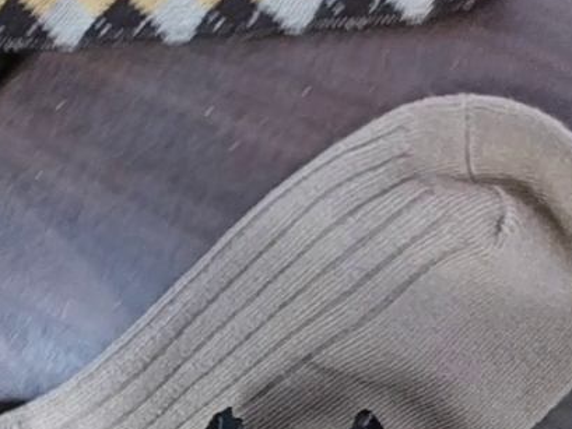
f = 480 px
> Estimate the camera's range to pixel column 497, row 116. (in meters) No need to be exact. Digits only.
0.10
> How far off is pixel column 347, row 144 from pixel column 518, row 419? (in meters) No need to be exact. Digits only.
0.07
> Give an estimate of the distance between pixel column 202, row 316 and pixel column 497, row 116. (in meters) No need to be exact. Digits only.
0.08
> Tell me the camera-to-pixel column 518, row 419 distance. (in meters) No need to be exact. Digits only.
0.09
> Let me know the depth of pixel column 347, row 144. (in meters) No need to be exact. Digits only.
0.10
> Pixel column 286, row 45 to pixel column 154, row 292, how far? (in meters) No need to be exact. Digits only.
0.07
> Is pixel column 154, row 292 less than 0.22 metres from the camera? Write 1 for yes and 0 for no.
1
